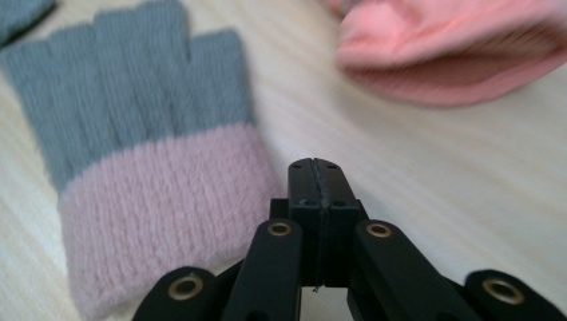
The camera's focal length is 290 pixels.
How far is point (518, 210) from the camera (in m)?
0.121
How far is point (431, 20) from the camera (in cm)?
10.8
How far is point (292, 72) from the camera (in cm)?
15.4
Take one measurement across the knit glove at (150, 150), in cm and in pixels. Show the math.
Real size ≈ 9.4 cm
Edge pixels: (52, 180), (252, 119)
Size in pixels = √((252 - 52)² + (180 - 119)²) = 209 px
